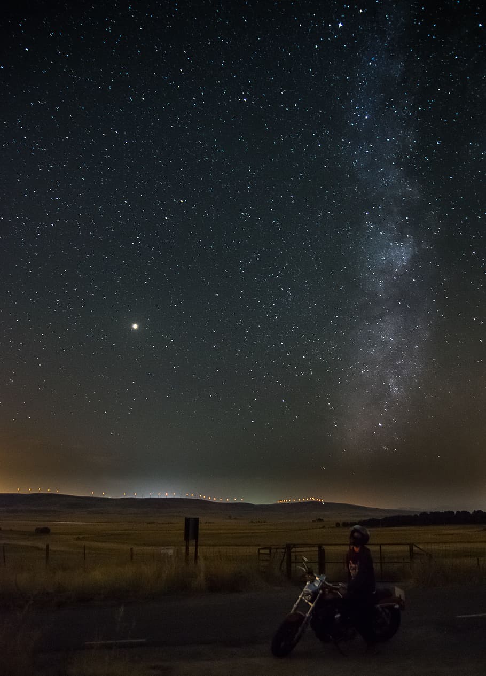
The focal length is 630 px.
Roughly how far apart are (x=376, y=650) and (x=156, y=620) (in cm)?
442

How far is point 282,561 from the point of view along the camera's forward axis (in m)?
17.3

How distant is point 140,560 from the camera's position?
86.8 ft

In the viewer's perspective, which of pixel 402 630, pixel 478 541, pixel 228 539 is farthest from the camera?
pixel 228 539

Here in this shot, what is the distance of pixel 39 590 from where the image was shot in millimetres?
14250

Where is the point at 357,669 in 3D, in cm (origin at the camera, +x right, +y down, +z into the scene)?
(131, 381, 720)

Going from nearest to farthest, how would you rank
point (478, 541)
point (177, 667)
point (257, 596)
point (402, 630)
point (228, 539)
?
point (177, 667) < point (402, 630) < point (257, 596) < point (478, 541) < point (228, 539)

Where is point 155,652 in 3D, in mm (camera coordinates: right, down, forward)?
(-1162, 4178, 8336)

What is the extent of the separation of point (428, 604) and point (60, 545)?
1828 inches

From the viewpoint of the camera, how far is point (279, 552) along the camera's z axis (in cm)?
3947

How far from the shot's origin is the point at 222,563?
17672 mm

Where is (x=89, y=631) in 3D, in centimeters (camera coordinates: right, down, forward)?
(-242, 463, 988)

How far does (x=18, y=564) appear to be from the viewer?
2511cm

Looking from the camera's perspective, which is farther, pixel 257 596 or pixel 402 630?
pixel 257 596

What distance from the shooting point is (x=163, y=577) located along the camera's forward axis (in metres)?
15.3

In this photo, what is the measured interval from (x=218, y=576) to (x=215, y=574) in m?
0.14

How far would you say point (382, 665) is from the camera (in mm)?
7438

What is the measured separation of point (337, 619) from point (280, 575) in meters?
9.53

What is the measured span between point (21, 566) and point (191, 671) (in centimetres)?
1730

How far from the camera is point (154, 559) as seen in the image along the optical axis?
792 inches

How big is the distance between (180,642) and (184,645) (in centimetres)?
25

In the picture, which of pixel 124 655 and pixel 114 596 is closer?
pixel 124 655

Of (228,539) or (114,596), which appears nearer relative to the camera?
(114,596)
